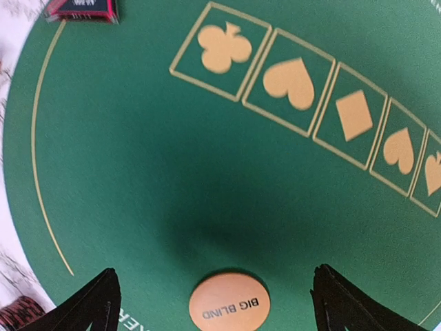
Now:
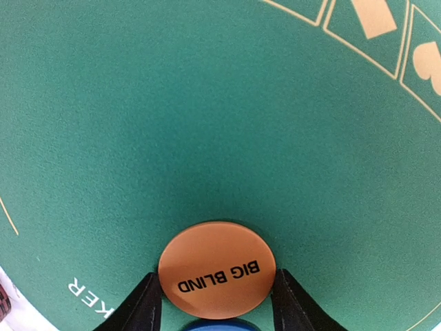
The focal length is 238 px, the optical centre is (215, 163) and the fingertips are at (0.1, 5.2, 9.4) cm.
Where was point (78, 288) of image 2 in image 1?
[123, 316]
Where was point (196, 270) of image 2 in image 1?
[214, 304]
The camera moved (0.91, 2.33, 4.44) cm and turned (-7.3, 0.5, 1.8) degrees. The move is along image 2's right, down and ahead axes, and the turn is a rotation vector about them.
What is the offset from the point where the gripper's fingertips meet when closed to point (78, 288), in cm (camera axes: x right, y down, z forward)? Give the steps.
Same point in image 1: (123, 316)
Lens distortion: too large to triangulate
Estimated depth: about 9.5 cm
Right of the camera: about -6.8 cm
Down from the camera: about 6.3 cm
Offset = (right, down, depth) - fingertips = (-6.8, 6.3, 9.5) - (0.1, 5.2, 9.4) = (-6.9, 1.1, 0.1) cm
Between the fingers? no
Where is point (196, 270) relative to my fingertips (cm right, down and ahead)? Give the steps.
Same point in image 1: (214, 304)
Lens distortion: too large to triangulate
Estimated depth: about 8.9 cm
Right of the camera: about -0.8 cm
Down from the camera: about 4.3 cm
Offset = (right, down, depth) - fingertips = (-0.8, 4.3, 8.9) - (0.1, 5.2, 9.4) = (-0.9, -0.9, -0.5) cm
Between the fingers? maybe
